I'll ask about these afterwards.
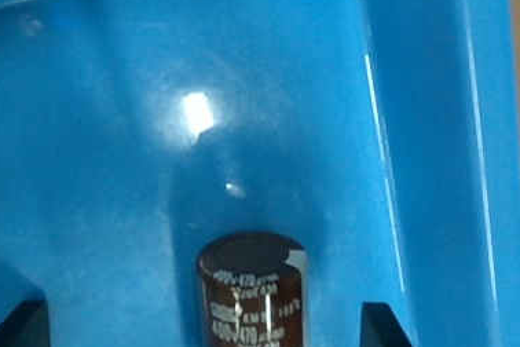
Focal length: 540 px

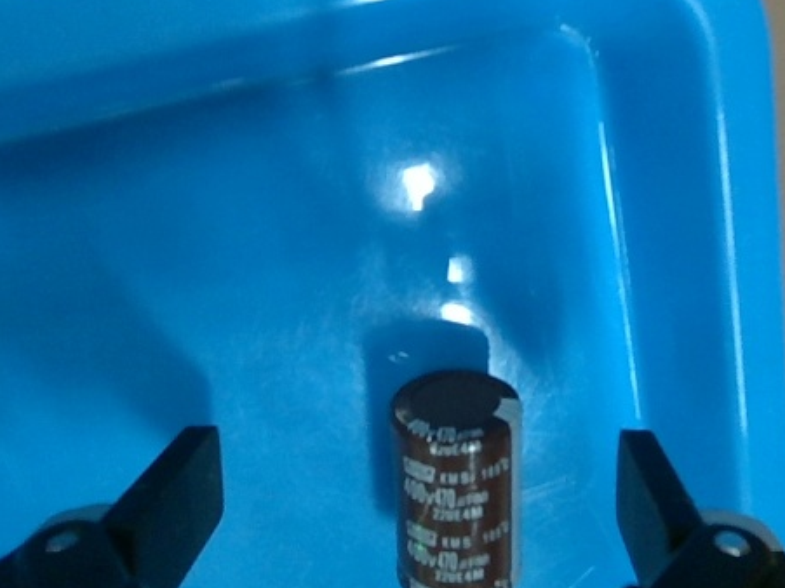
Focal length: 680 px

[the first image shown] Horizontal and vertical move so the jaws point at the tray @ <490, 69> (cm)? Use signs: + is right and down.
[7.1, -8.0]

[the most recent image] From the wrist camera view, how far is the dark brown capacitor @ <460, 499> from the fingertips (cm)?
2.5

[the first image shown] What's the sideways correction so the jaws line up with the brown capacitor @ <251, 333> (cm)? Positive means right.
1.3

